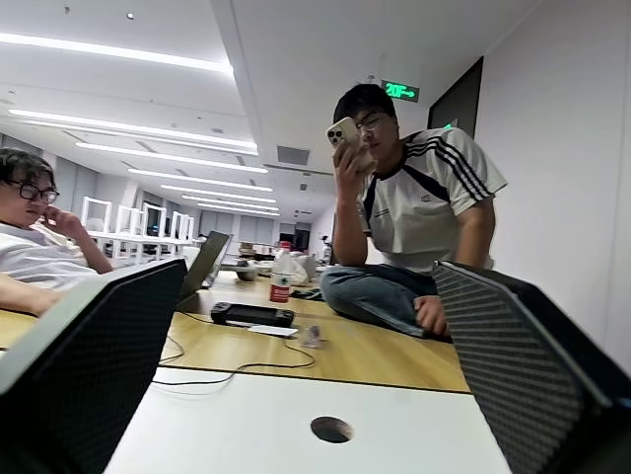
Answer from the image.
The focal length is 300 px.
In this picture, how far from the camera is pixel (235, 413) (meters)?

0.347 m

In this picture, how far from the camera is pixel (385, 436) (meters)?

0.335 m

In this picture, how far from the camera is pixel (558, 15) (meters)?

1.593 m

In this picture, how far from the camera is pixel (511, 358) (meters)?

0.061 m

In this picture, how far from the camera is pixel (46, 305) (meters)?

0.553 m

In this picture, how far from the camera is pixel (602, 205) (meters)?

1.282 m

